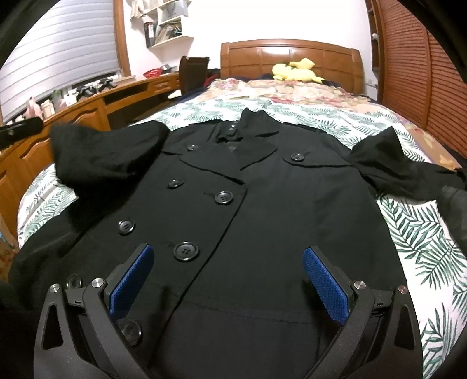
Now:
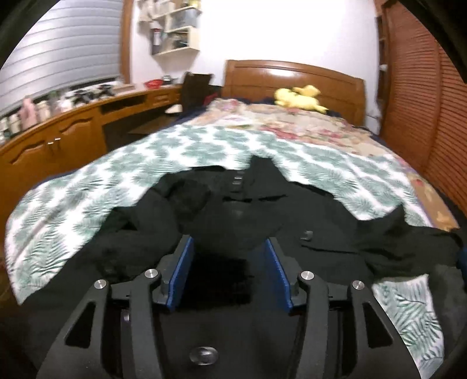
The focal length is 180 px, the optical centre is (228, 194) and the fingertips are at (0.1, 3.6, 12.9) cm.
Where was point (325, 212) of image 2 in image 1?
[317, 141]
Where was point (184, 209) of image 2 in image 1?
[177, 149]
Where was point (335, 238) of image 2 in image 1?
[327, 156]
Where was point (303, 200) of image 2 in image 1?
[295, 135]
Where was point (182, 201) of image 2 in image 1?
[176, 145]
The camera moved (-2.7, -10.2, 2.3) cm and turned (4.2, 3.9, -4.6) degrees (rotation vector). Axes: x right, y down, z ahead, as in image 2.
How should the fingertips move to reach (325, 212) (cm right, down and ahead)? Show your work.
In image 1: (317, 141)
Lens distortion: too large to triangulate
Depth by eye ≈ 31.1 cm
Right of the camera ≈ 18.7 cm
Down from the camera ≈ 3.5 cm
From the fingertips = (right, down, depth) − fingertips = (18.7, 3.5, 31.1) − (0.1, 3.6, 12.9) = (18.6, -0.1, 18.2) cm
Between the fingers? no
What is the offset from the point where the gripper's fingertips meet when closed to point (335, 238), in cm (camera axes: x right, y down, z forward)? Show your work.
In image 1: (327, 156)
Lens distortion: too large to triangulate
Depth by eye ≈ 25.6 cm
Right of the camera ≈ 17.8 cm
Down from the camera ≈ 7.3 cm
From the fingertips = (right, down, depth) − fingertips = (17.8, 7.3, 25.6) − (0.1, 3.6, 12.9) = (17.7, 3.7, 12.7) cm
Between the fingers? no
